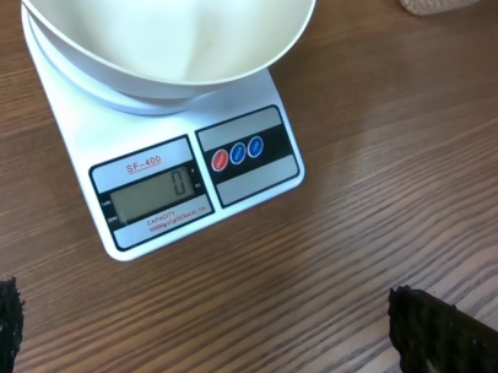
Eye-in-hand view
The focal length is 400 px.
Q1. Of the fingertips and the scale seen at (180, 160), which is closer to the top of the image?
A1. The scale seen at (180, 160).

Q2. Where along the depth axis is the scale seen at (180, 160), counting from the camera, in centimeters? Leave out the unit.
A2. 26.1

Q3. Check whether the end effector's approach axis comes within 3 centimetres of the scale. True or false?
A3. False.

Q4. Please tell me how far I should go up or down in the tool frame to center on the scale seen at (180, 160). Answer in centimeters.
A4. 4.0 down

